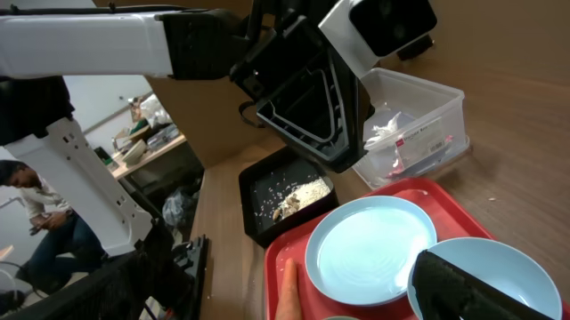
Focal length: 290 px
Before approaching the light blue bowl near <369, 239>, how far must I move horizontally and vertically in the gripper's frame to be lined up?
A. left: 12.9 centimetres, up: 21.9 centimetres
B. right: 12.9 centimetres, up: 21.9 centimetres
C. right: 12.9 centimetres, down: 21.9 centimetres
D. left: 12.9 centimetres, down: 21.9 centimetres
C
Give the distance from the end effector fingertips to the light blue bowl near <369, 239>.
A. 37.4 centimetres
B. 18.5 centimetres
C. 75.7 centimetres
A
